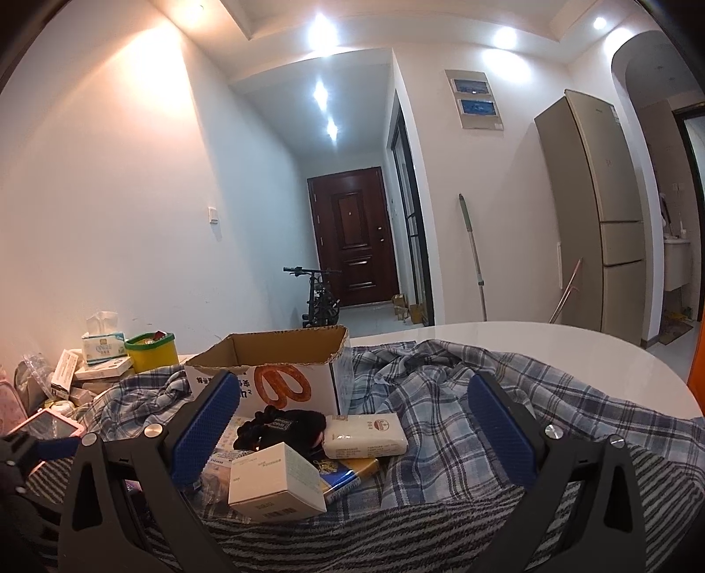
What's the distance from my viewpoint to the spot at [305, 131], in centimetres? 281.7 centimetres.
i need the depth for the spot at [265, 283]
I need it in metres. I'd estimate 2.053 metres.
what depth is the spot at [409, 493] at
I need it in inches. 6.6 inches.
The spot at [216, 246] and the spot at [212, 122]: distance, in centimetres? 84.2 centimetres or so.
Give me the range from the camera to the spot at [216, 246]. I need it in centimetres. About 138.4 centimetres from the camera.
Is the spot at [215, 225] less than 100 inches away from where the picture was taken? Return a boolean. true
